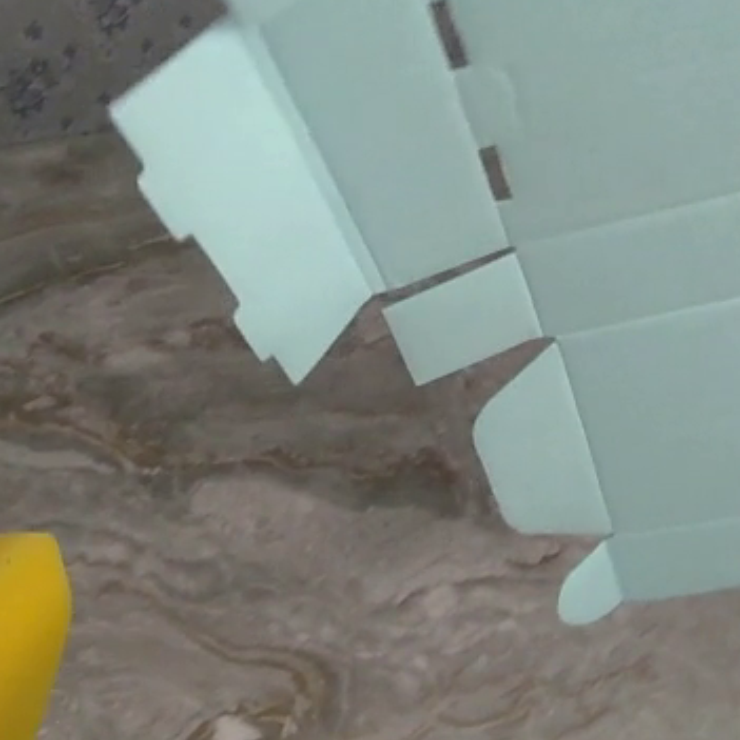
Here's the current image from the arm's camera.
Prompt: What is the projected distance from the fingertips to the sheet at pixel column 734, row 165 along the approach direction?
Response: 0.150 metres.

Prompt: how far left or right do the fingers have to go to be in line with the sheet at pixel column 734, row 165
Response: 0.088 metres right.

